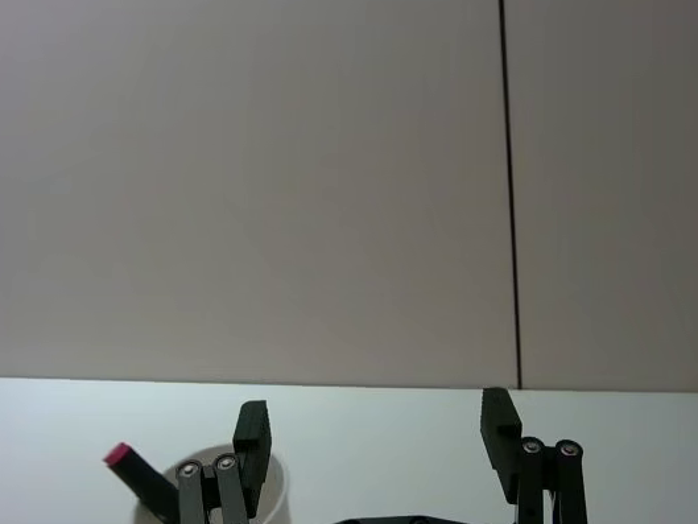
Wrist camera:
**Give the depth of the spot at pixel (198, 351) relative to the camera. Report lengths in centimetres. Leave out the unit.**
60.7

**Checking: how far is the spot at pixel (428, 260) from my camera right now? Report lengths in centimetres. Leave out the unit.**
48.7

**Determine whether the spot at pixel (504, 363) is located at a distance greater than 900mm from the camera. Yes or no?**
No

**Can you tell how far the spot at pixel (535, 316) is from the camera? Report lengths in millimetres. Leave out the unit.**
481

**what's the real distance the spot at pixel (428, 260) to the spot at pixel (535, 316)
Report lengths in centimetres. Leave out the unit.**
11.3

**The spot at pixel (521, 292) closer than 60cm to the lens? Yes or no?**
Yes

